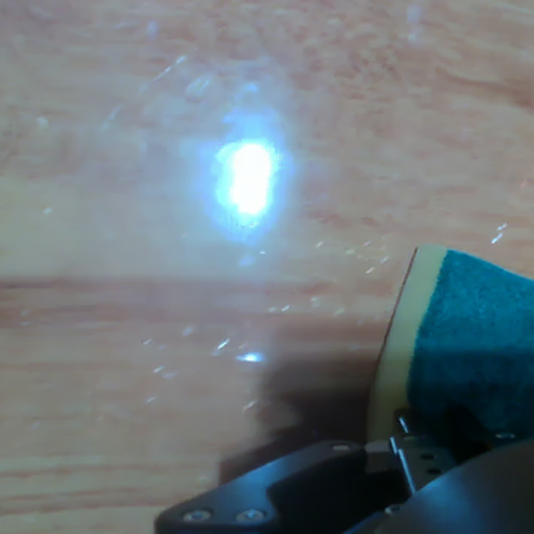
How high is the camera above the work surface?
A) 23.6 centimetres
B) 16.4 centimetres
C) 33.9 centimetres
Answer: A) 23.6 centimetres
